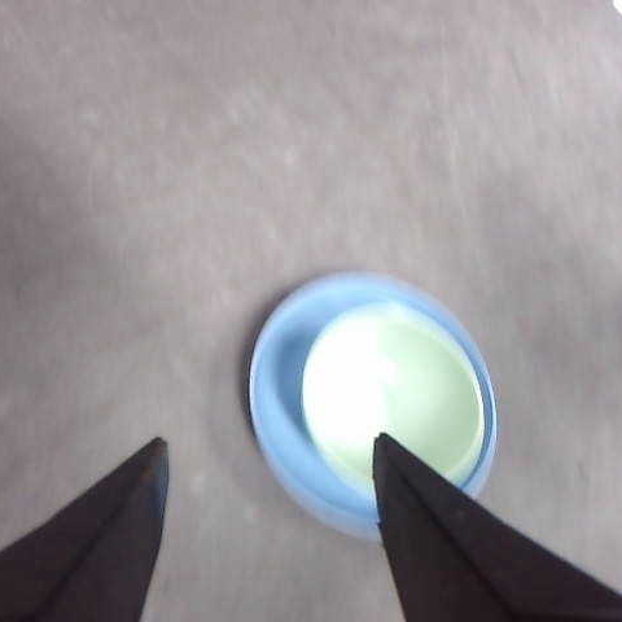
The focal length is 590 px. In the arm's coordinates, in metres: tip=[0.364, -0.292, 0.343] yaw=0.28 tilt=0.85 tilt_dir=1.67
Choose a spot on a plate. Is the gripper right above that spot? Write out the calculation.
Plate: pixel (275, 390)
Going straight down, the gripper lands at: (183, 566)
Offset right in the image ~ 0.062 m
Offset up in the image ~ 0.124 m
Image right, in the arm's axes = (cos(yaw), sin(yaw)) = (cos(0.28), sin(0.28)) = (0.961, 0.276)
Image up, in the arm's axes = (-sin(yaw), cos(yaw)) = (-0.276, 0.961)
Move = offset right * image right + offset up * image up = 0.062 * (0.961, 0.276) + 0.124 * (-0.276, 0.961) = (0.025, 0.136) m
New position = tip + move = (0.364, -0.292) + (0.025, 0.136) = (0.389, -0.156) m
Distance to move = sqrt(0.025**2 + 0.136**2) = 0.138 m
Lined up (within 0.02 m)? 0.138 >= 0.02, so no
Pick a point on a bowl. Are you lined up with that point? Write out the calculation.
Bowl: pixel (393, 390)
Going straight down, the gripper lands at: (183, 566)
Offset right in the image ~ 0.162 m
Offset up in the image ~ 0.133 m
Image right, in the arm's axes = (cos(yaw), sin(yaw)) = (cos(0.28), sin(0.28)) = (0.961, 0.276)
Image up, in the arm's axes = (-sin(yaw), cos(yaw)) = (-0.276, 0.961)
Move = offset right * image right + offset up * image up = 0.162 * (0.961, 0.276) + 0.133 * (-0.276, 0.961) = (0.119, 0.173) m
New position = tip + move = (0.364, -0.292) + (0.119, 0.173) = (0.483, -0.119) m
Distance to move = sqrt(0.119**2 + 0.173**2) = 0.210 m
Lined up (within 0.02 m)? 0.210 >= 0.02, so no
